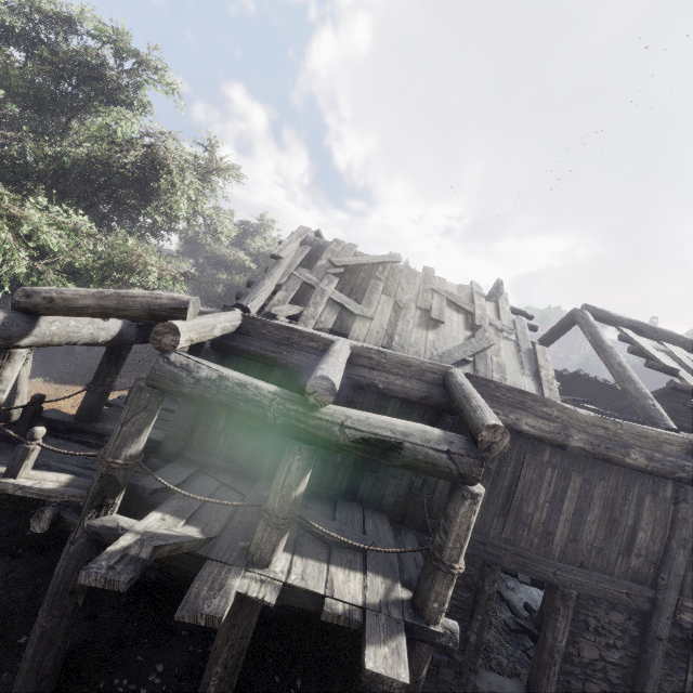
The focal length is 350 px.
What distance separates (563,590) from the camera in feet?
21.4

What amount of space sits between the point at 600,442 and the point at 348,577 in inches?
208

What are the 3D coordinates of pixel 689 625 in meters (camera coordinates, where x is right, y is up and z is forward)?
(6.38, -5.19, 6.45)

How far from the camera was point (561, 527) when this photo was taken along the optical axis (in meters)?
6.59

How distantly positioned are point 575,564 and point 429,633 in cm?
397

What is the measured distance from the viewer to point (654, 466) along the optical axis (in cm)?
649

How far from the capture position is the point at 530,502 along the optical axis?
662cm

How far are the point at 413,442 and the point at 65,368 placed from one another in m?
21.3

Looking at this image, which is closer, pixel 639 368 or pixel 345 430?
pixel 345 430

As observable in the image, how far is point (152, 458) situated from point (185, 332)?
129 inches

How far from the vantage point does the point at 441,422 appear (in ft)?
21.5

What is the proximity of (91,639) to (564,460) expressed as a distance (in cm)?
883

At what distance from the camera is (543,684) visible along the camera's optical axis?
256 inches

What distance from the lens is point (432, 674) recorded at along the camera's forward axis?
21.5 ft

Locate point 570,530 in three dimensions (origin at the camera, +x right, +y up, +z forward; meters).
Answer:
(4.24, -3.48, 6.58)

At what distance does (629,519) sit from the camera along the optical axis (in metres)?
6.55

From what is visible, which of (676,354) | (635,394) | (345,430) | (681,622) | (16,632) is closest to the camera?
(345,430)

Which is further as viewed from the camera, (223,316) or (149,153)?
(149,153)

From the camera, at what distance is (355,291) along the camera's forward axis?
30.0 ft

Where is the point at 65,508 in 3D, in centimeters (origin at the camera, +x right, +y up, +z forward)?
(-372, -214, 458)

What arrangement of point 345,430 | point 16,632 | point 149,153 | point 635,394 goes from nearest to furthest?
point 345,430
point 16,632
point 635,394
point 149,153

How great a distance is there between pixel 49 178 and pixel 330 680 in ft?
41.8

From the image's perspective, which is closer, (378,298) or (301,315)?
(301,315)
